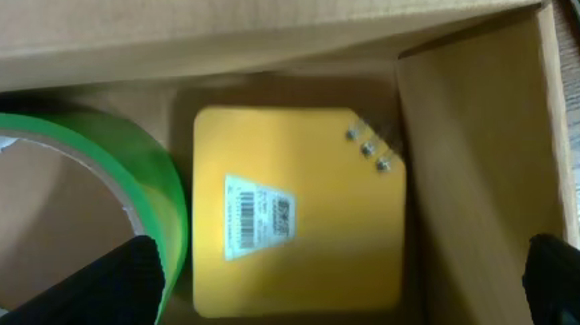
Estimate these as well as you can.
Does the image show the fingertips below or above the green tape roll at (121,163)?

below

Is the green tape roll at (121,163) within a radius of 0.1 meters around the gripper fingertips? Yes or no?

yes

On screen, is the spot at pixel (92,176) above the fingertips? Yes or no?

yes

